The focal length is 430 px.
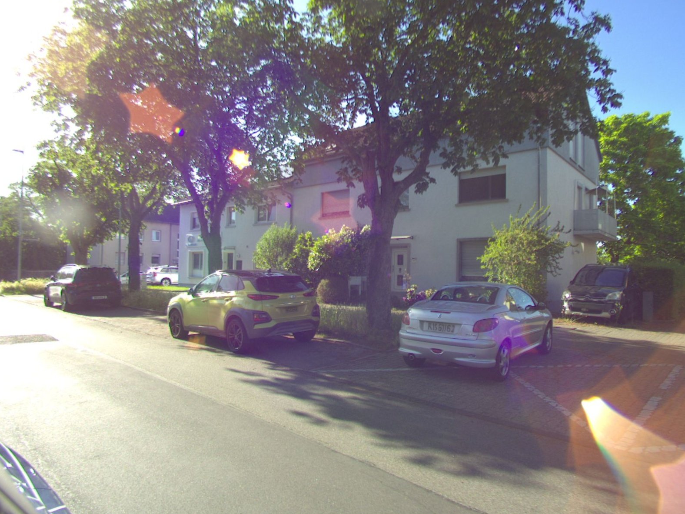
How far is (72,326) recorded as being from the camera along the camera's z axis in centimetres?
1202

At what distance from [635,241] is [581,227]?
571 inches

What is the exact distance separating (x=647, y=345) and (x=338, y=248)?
483 inches

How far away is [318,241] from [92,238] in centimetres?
1505

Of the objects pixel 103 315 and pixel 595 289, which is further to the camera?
pixel 103 315

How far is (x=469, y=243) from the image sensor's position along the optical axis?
57.9 feet

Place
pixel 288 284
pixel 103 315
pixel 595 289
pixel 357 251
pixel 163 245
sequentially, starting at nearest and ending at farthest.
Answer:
pixel 288 284, pixel 595 289, pixel 103 315, pixel 357 251, pixel 163 245

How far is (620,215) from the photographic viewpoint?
2503 cm

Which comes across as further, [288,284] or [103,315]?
[103,315]

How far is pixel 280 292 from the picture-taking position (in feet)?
27.6

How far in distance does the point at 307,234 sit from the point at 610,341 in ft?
47.5

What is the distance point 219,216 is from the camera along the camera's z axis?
14942mm

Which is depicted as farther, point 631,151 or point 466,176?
point 631,151

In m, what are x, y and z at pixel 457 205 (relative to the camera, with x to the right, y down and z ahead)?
(4.81, -2.09, 17.81)

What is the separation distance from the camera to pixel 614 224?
20420 millimetres

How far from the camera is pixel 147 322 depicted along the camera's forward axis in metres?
13.4

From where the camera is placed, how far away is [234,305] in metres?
8.41

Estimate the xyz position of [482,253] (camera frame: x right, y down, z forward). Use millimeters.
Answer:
(5663, -121, 17236)

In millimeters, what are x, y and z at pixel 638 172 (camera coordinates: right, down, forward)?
(17139, -4724, 24191)

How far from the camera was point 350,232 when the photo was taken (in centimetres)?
2060

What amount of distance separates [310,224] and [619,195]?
18016 mm

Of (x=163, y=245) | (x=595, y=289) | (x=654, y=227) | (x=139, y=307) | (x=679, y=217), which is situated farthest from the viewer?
(x=163, y=245)

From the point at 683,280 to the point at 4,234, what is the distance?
5856 centimetres
